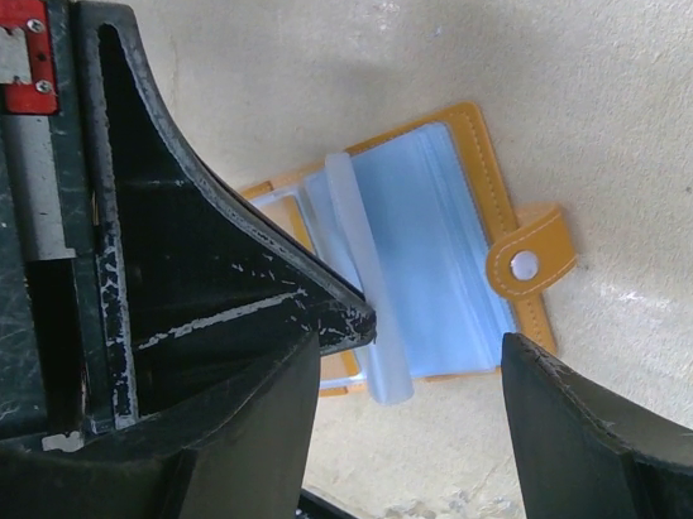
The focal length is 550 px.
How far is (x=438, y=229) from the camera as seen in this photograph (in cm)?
20.5

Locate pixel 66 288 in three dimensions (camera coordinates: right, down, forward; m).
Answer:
(-0.059, 0.006, 0.125)

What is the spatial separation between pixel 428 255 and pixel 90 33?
13.4cm

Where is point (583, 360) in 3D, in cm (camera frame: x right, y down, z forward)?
(8.8, 3.8, 19.6)

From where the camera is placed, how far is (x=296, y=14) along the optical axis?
0.727ft

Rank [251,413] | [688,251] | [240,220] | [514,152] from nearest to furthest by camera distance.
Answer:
[251,413], [240,220], [688,251], [514,152]

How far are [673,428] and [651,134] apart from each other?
11.7 centimetres

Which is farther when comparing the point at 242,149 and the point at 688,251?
the point at 242,149

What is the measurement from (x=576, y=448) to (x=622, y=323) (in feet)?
0.411

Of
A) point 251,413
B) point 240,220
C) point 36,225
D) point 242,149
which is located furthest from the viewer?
point 242,149

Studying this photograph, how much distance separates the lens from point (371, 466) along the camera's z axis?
0.891 ft

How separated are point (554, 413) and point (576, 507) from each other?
0.016 meters

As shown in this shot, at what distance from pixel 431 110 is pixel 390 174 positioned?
29 millimetres

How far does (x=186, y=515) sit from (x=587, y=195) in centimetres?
16.0

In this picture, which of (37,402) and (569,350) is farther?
(569,350)

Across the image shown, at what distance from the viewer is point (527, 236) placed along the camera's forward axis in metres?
0.183

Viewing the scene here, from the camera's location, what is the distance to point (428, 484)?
0.255 m

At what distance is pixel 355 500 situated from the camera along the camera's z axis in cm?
28.5

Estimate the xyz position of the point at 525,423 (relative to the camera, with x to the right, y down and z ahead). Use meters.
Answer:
(0.037, 0.034, 0.110)

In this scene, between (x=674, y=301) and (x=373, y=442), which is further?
(x=373, y=442)

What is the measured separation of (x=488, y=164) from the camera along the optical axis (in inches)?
7.60

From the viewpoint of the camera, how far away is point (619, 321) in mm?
185

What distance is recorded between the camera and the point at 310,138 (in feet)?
0.771
